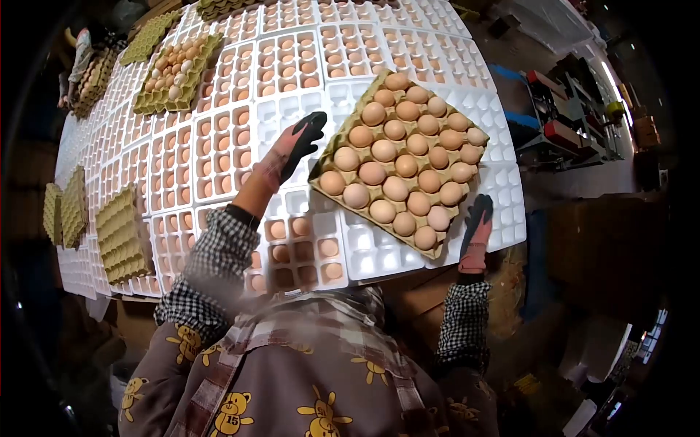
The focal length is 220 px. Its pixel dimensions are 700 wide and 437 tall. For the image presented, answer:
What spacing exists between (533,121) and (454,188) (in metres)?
0.80

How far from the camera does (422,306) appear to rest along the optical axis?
1022 millimetres

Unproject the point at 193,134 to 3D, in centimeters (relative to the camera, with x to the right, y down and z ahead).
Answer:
(-40.5, -22.5, 46.3)

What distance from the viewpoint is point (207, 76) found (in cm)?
46.8

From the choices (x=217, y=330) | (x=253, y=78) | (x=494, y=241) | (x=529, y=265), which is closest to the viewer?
(x=217, y=330)

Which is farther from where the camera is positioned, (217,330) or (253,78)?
(253,78)

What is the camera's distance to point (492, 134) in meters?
0.52

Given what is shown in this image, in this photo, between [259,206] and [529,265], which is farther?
[529,265]

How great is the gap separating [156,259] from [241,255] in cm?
42.1

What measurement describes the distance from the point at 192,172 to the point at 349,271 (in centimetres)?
47.1

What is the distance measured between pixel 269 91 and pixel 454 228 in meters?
0.59

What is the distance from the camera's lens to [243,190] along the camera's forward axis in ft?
1.04

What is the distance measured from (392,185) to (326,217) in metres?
0.18

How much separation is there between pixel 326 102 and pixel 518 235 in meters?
0.65

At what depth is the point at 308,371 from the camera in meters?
0.17

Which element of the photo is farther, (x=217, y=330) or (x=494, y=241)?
(x=494, y=241)

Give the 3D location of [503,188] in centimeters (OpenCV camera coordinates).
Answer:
(45.1, -8.5, 51.7)

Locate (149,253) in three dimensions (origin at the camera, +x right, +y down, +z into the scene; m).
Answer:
(-0.554, 0.099, 0.442)

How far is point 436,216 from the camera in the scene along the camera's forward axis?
0.38 m

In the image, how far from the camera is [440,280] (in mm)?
1018

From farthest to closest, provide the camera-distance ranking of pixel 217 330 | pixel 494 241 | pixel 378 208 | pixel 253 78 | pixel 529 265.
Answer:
pixel 529 265 > pixel 494 241 > pixel 253 78 > pixel 378 208 > pixel 217 330

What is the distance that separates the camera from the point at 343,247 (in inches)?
19.58

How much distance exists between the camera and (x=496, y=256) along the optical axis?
1293 millimetres
